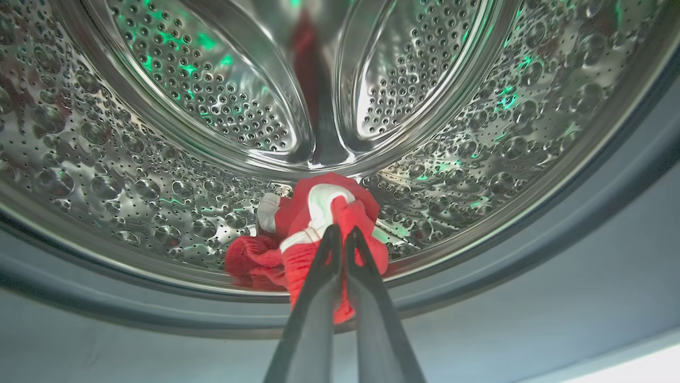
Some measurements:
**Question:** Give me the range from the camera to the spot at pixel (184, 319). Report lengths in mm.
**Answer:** Roughly 135 millimetres

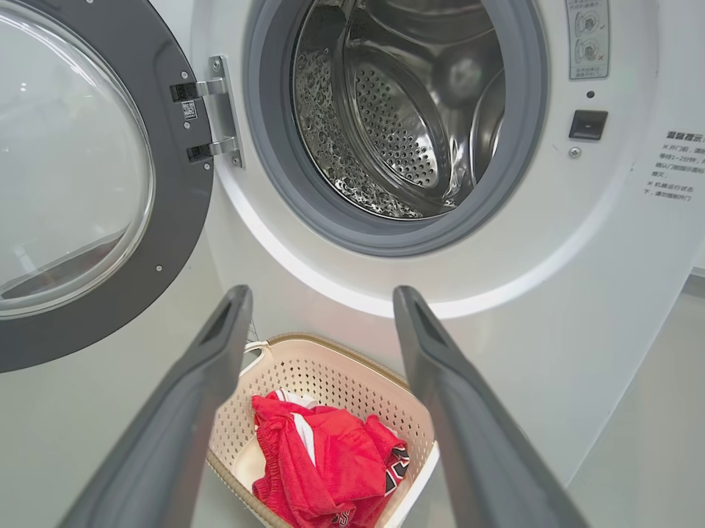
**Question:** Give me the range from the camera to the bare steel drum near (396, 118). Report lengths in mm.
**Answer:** Roughly 783 millimetres

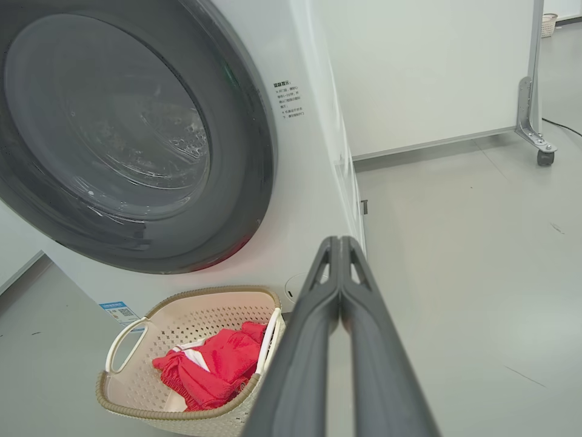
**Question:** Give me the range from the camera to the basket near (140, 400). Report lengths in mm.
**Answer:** Roughly 529 millimetres

